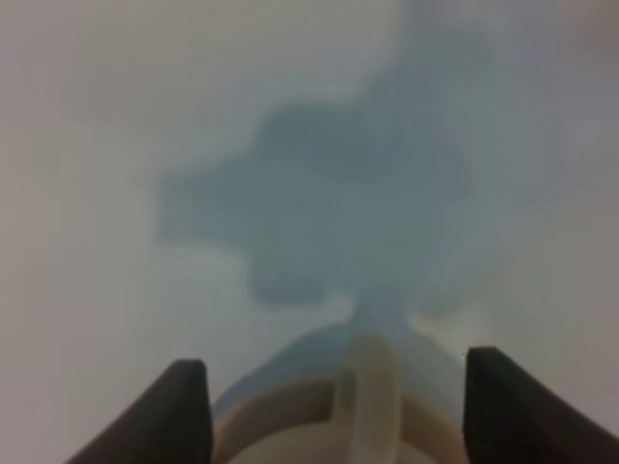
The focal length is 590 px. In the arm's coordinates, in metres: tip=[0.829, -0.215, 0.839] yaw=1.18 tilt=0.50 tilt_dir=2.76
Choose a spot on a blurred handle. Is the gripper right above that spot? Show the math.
Blurred handle: at (372, 382)
Where the gripper would land: (310, 343)
Error right in the image ~ 0.020 m
Error up in the image ~ -0.012 m
Image right, in the arm's axes = (cos(yaw), sin(yaw)) = (cos(1.18), sin(1.18)) = (0.381, 0.925)
Image up, in the arm's axes = (-sin(yaw), cos(yaw)) = (-0.925, 0.381)
Move = error right * image right + error up * image up = 0.020 * (0.381, 0.925) + (-0.012) * (-0.925, 0.381) = (0.019, 0.014) m
Target = tip + move = (0.829, -0.215) + (0.019, 0.014) = (0.848, -0.201) m
Length of the move = sqrt(0.019**2 + 0.014**2) = 0.024 m
Lined up (within 0.02 m)? 0.024 >= 0.02, so no
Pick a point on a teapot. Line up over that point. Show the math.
Teapot: at (280, 425)
Where the gripper would land: (310, 343)
Error right in the image ~ -0.011 m
Error up in the image ~ -0.026 m
Image right, in the arm's axes = (cos(yaw), sin(yaw)) = (cos(1.18), sin(1.18)) = (0.381, 0.925)
Image up, in the arm's axes = (-sin(yaw), cos(yaw)) = (-0.925, 0.381)
Move = error right * image right + error up * image up = -0.011 * (0.381, 0.925) + (-0.026) * (-0.925, 0.381) = (0.020, -0.020) m
Target = tip + move = (0.829, -0.215) + (0.020, -0.020) = (0.849, -0.235) m
Length of the move = sqrt(0.020**2 + (-0.020)**2) = 0.028 m
Lined up to begin with (within 0.02 m)? 0.028 >= 0.02, so no
